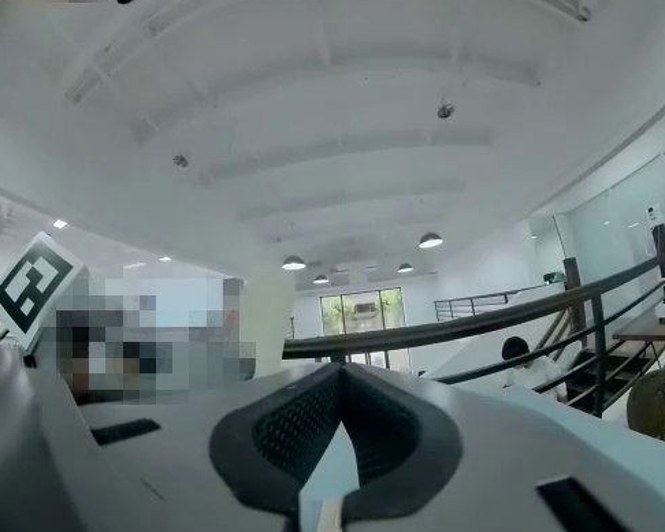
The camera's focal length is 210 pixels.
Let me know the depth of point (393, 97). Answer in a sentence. I'd say 7.2 ft.
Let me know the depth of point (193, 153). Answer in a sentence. I'd say 9.0 ft.
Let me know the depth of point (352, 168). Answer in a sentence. I'd say 11.8 ft.
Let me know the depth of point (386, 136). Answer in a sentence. I'd say 9.5 ft.
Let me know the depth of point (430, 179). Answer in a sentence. I'd say 12.7 ft.
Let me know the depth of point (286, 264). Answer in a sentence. I'd say 14.6 ft.
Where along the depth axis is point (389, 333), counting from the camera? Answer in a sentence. That's 2.5 ft.
